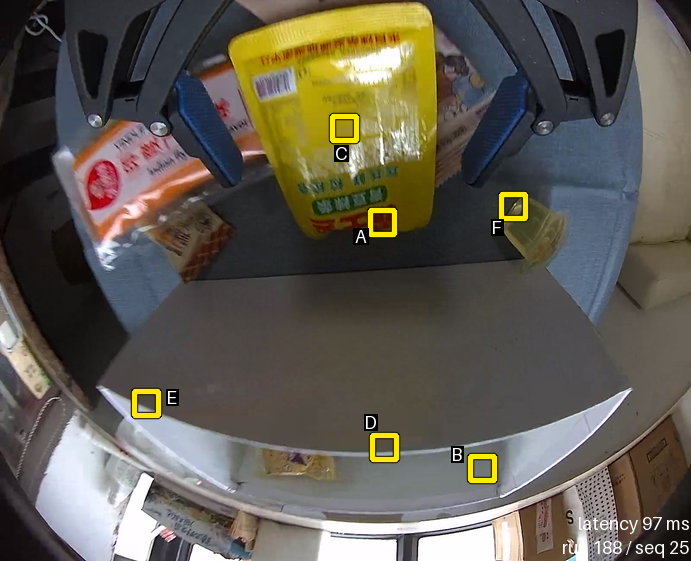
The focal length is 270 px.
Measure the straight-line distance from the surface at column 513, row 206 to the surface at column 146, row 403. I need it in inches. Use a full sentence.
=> The real-world distance between the surface at column 513, row 206 and the surface at column 146, row 403 is approximately 9.1 inches.
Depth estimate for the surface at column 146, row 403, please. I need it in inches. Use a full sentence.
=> The distance between the lens and the surface at column 146, row 403 is 3.3 inches.
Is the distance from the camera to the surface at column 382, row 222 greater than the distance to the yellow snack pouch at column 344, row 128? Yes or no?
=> Yes
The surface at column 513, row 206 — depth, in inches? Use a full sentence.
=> The camera's distance to the surface at column 513, row 206 comes out to 5.5 inches.
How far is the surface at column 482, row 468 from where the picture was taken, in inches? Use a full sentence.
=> In camera coordinates, the surface at column 482, row 468 has a depth of 7.2 inches.
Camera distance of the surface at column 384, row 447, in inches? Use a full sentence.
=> Measured from the camera, the surface at column 384, row 447 is 2.8 inches away.
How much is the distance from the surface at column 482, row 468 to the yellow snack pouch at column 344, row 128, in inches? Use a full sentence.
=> Measured in 3D, the distance from the surface at column 482, row 468 to the yellow snack pouch at column 344, row 128 is 12.2 inches.
